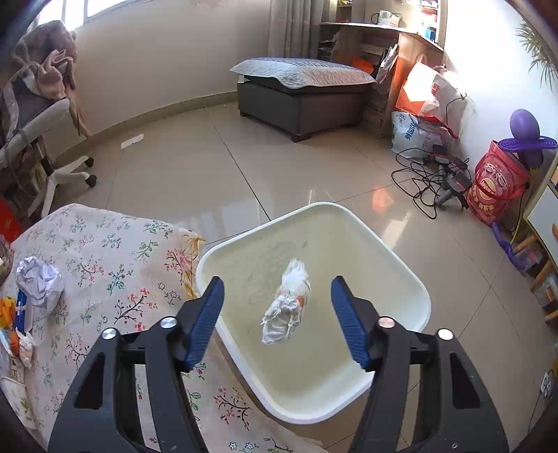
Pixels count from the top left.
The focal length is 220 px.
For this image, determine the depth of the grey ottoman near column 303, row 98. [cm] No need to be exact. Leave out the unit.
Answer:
81
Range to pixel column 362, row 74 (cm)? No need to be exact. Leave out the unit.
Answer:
88
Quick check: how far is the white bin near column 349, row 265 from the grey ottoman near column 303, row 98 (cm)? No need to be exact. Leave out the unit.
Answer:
78
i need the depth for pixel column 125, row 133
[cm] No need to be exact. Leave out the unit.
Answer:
120
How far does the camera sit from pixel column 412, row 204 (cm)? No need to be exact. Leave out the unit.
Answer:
72
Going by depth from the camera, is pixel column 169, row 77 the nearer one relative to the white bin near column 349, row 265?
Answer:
no
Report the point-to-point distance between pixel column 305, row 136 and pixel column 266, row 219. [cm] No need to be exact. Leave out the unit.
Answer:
58
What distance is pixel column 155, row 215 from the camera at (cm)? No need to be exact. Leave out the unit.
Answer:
66
